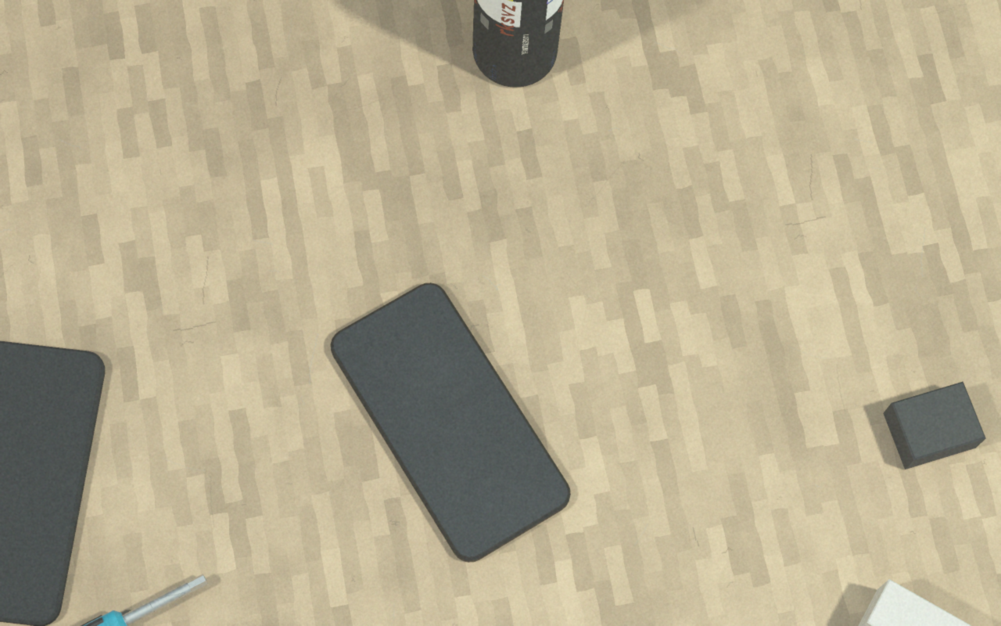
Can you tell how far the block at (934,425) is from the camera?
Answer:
1098 mm
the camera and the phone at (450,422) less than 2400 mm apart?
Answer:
yes
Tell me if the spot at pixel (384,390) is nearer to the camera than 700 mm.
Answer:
no
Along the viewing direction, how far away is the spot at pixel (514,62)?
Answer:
1148 mm
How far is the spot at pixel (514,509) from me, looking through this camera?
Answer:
1092 mm
